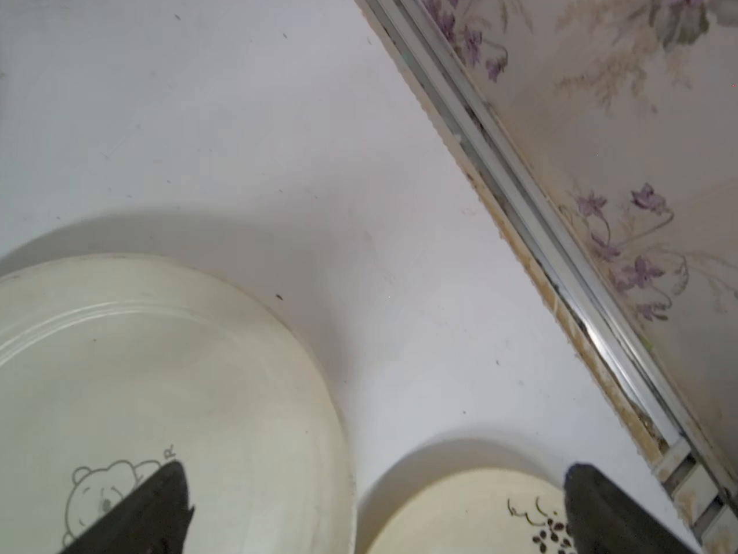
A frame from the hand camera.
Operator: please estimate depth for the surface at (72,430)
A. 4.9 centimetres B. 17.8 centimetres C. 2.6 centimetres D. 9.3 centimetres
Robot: B.
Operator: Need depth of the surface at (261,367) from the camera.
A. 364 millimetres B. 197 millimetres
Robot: B.
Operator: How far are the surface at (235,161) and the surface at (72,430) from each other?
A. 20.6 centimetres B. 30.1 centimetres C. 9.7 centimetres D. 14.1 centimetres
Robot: D.
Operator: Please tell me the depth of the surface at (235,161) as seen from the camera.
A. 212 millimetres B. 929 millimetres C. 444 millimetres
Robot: A.
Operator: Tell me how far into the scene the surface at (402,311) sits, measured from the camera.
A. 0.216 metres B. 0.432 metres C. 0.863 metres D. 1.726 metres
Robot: A.
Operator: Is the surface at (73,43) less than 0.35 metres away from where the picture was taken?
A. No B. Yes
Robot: B.
